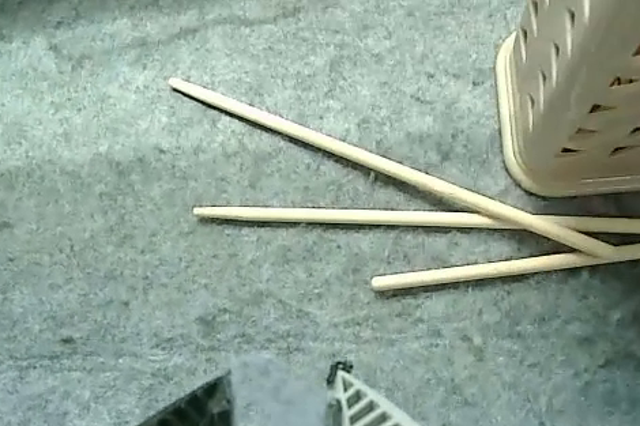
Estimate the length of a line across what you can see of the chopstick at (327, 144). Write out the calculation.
True size: about 19.3 cm
Edge pixels: (170, 85), (614, 254)
Size in the image = sqrt((614 - 170)^2 + (254 - 85)^2) = 475 px
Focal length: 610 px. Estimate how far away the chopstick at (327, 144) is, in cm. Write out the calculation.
Depth = focal length * true size / size in the image = 610 * 19.3 / 475 = 24.8 cm
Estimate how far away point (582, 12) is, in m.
0.159
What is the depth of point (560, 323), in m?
0.228
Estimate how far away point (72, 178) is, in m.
0.282
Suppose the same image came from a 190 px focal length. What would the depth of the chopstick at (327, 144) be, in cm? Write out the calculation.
Depth = focal length * true size / size in the image = 190 * 19.3 / 475 = 7.7 cm
